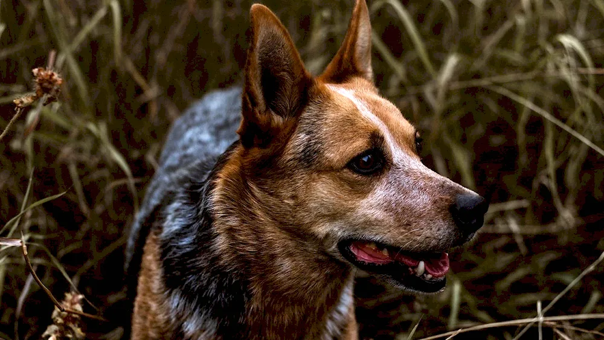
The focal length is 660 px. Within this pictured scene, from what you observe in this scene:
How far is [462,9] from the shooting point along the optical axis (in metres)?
5.13

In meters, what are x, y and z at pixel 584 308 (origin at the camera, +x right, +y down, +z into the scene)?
(1.63, 0.80, 3.81)

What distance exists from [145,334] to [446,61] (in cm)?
276

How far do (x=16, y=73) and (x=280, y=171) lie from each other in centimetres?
245

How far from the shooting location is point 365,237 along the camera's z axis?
2477mm

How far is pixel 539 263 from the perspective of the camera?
4.14 meters

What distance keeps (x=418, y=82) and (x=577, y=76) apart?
103 cm

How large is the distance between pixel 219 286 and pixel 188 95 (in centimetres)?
257

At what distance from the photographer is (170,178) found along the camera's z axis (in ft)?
11.6

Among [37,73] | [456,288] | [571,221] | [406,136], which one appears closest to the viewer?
[37,73]

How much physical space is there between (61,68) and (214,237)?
2.08 meters

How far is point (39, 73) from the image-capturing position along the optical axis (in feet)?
7.45

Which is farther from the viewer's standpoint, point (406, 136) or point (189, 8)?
point (189, 8)

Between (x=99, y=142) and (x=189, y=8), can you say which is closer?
(x=99, y=142)

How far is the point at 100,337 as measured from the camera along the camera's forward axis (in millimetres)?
3479

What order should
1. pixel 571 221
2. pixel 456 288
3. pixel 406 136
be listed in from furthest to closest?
pixel 571 221 → pixel 456 288 → pixel 406 136

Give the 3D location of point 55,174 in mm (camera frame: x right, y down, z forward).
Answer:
(-1538, 26, 4109)

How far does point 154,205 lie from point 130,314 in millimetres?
565

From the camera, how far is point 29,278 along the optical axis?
10.1ft

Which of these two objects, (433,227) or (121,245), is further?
(121,245)

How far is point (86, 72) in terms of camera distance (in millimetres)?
4438

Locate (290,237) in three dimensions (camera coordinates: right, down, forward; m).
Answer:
(-0.05, 0.27, 2.62)

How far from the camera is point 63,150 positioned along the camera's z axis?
4043 mm
